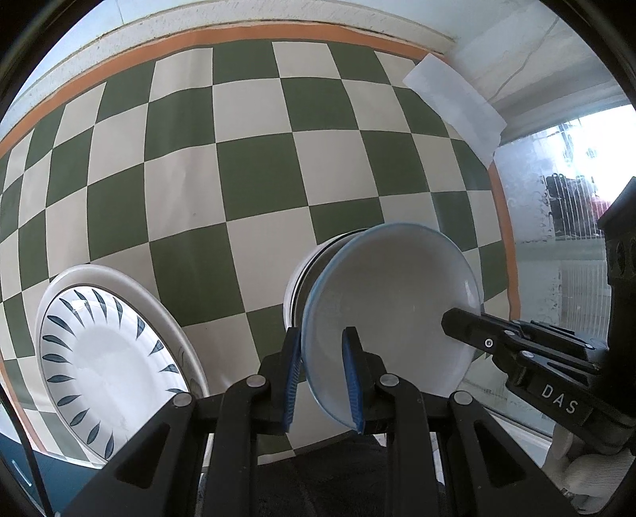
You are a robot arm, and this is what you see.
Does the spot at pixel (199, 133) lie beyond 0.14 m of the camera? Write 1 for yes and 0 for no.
1
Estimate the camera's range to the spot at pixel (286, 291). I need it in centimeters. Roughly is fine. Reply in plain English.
Relative to the camera, the spot at pixel (286, 291) sits at a depth of 21 cm.
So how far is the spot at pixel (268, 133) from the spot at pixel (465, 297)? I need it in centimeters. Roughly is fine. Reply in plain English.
From the spot at pixel (268, 133) to the spot at pixel (465, 297) it is 22 cm.
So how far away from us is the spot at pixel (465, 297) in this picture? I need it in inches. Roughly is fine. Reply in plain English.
The distance between the lens and the spot at pixel (465, 297) is 6 in.
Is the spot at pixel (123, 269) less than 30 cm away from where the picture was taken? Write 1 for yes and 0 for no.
1
